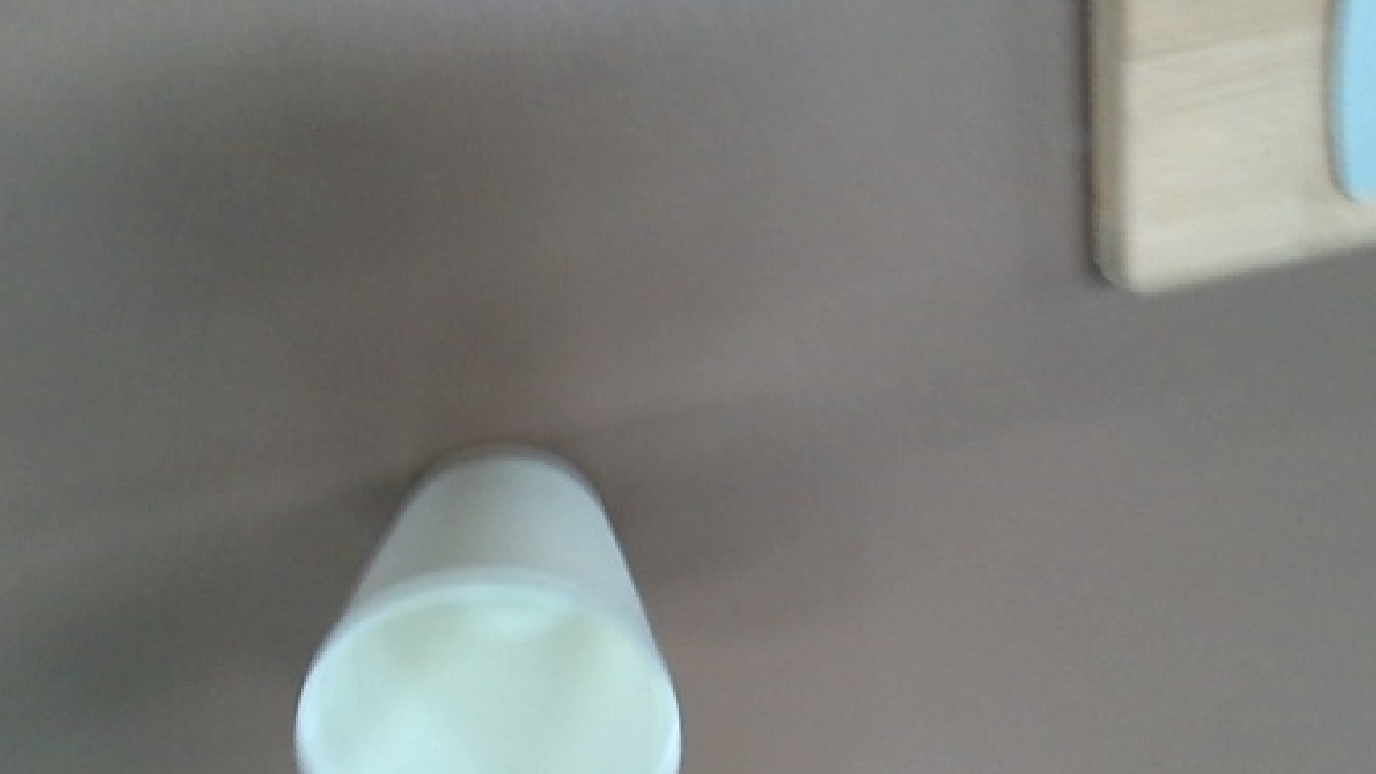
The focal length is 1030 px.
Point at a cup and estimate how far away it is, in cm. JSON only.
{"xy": [484, 719], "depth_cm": 25.8}
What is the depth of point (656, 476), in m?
0.273
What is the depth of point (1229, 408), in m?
0.281
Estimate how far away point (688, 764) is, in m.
0.317
